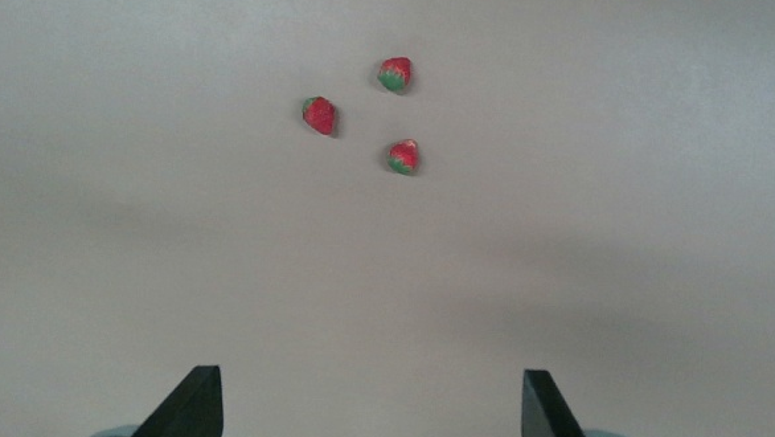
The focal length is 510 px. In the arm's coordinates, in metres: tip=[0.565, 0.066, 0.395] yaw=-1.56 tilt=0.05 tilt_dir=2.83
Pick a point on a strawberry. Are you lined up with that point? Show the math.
Strawberry: at (394, 73)
Where the gripper would land: (402, 190)
Error right in the picture ≈ -0.005 m
Error up in the picture ≈ 0.121 m
Picture right, in the arm's axes = (cos(yaw), sin(yaw)) = (cos(-1.56), sin(-1.56)) = (0.011, -1.000)
Picture up, in the arm's axes = (-sin(yaw), cos(yaw)) = (1.000, 0.011)
Move = error right × picture right + error up × picture up = -0.005 × (0.011, -1.000) + 0.121 × (1.000, 0.011) = (0.121, 0.006) m
Target = tip + move = (0.565, 0.066) + (0.121, 0.006) = (0.686, 0.072) m
Distance to move = √(0.121² + 0.006²) = 0.121 m
Lined up (within 0.02 m)? 0.121 ≥ 0.02, so no
